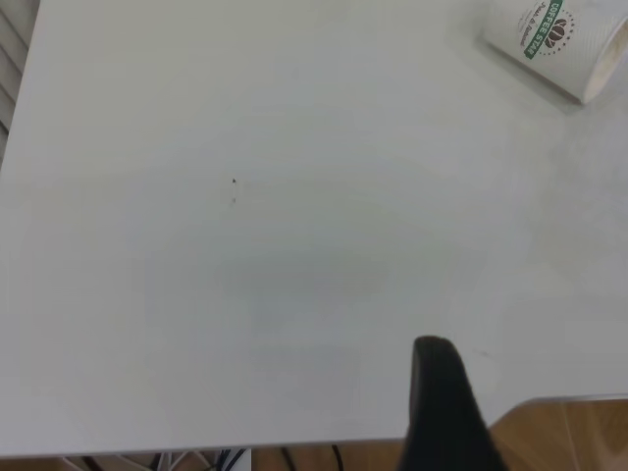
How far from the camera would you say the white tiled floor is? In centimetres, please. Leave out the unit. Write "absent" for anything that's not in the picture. absent
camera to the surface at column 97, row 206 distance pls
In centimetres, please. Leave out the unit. 56.4
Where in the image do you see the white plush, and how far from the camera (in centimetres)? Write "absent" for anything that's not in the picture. absent
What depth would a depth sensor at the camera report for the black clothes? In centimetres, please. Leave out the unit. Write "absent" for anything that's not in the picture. absent
